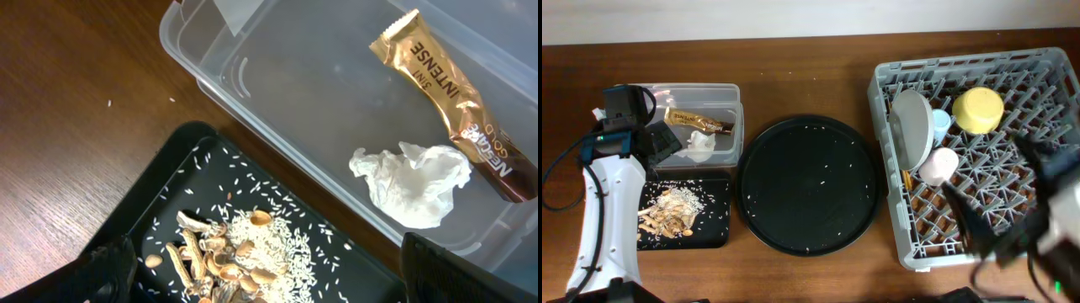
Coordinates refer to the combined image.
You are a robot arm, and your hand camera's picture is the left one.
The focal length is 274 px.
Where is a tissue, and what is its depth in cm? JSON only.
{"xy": [412, 180], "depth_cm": 20.4}
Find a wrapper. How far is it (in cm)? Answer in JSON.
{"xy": [454, 101], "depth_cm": 22.5}
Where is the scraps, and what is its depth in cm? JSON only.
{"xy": [228, 253], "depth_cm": 26.2}
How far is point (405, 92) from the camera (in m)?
0.258
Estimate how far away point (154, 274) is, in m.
0.273
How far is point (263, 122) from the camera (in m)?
0.265
